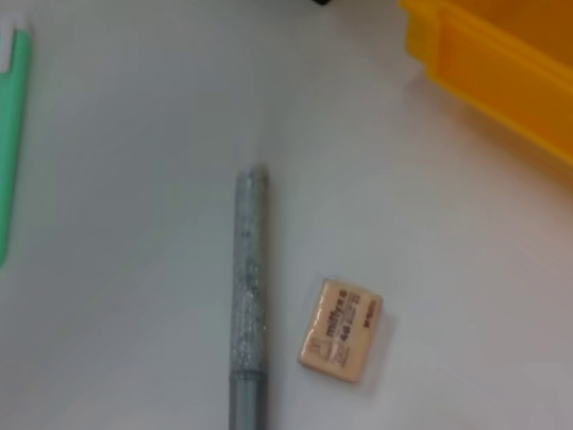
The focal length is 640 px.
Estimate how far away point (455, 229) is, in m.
0.249
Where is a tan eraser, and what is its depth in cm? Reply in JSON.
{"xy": [344, 316], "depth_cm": 22.7}
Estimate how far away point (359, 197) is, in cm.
26.0
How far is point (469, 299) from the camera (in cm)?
23.8
